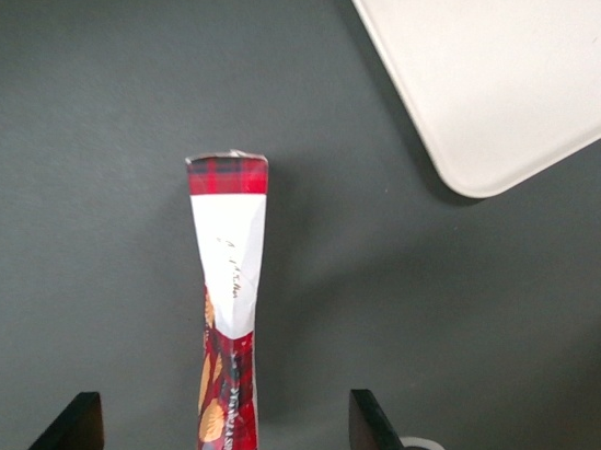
- fingertip aim correction toward the tray seen at (492, 79): Right: 7 inches, then up: 6 inches.
- the tray seen at (492, 79) depth: 12 inches.
- fingertips → the box seen at (230, 341): 2 inches.
